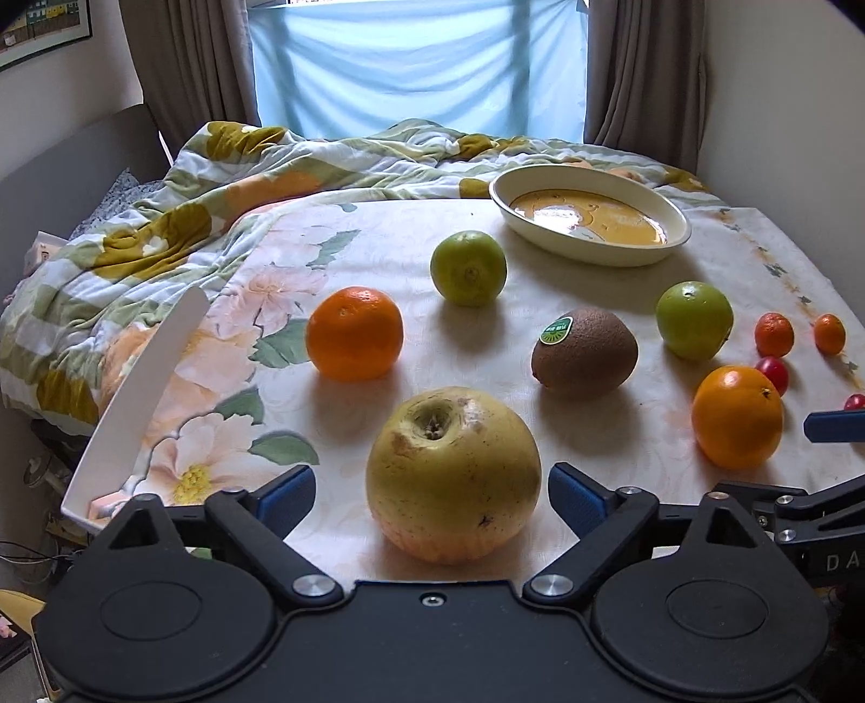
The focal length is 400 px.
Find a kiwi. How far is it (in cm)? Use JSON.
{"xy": [585, 347], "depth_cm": 19.4}
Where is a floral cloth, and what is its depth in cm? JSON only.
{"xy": [335, 227], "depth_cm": 37.1}
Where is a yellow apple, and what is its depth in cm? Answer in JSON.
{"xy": [453, 476], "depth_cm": 12.9}
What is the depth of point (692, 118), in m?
0.989
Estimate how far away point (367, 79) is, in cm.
120.7
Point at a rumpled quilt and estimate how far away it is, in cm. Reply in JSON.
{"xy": [135, 254], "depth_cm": 70.2}
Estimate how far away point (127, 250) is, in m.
0.690
